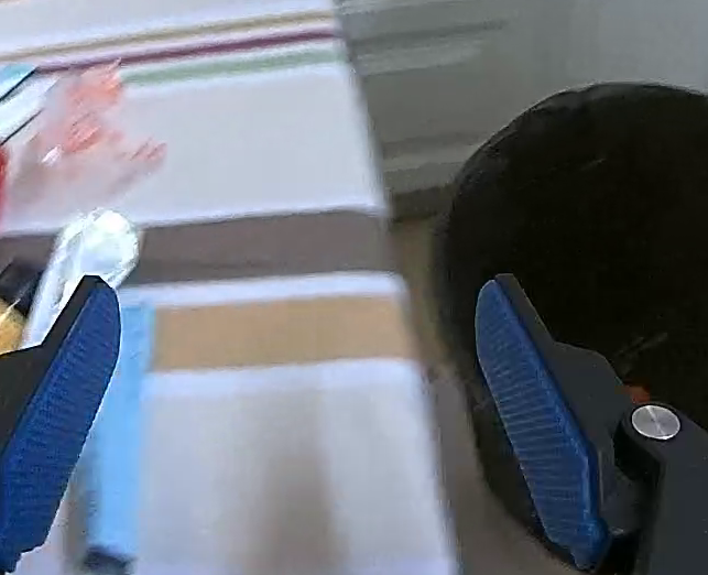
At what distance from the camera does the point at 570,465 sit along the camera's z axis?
81mm

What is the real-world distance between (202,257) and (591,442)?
6.22 inches

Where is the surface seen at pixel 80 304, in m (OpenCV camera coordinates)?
(-0.045, 0.004, 0.106)

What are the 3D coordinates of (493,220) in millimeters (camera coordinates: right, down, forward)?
(76, -34, 363)

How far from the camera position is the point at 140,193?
0.782ft

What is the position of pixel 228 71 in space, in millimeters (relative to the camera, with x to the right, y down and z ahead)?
(-56, -96, 290)

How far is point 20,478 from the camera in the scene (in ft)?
0.250

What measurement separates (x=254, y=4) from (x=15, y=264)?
0.683 ft

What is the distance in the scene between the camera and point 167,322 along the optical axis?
19.9 cm

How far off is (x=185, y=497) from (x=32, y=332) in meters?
0.064

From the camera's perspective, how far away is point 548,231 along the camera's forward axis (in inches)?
16.11

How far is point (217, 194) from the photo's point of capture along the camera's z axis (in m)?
0.235

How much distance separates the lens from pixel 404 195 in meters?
0.990

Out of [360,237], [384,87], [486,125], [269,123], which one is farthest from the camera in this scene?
[486,125]

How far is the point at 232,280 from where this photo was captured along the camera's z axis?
208mm

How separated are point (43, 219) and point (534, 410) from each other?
19.8 cm

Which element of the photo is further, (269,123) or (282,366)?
(269,123)

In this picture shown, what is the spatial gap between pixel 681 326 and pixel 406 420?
342mm

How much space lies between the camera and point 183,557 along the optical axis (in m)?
0.152

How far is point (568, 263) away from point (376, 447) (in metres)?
0.299

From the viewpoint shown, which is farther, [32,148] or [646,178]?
[646,178]

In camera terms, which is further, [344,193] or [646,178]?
[646,178]

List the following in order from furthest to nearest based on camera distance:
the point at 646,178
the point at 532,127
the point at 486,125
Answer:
the point at 486,125 > the point at 646,178 > the point at 532,127
